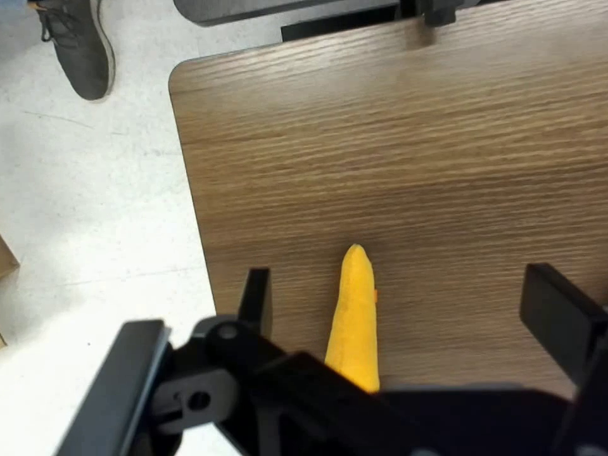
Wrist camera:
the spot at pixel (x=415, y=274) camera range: 32.3 cm
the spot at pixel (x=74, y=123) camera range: 105.0 cm
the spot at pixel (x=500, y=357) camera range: 33.0 cm
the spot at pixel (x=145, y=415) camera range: 8.9 cm
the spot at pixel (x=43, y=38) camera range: 99.6 cm
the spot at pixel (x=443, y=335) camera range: 33.2 cm
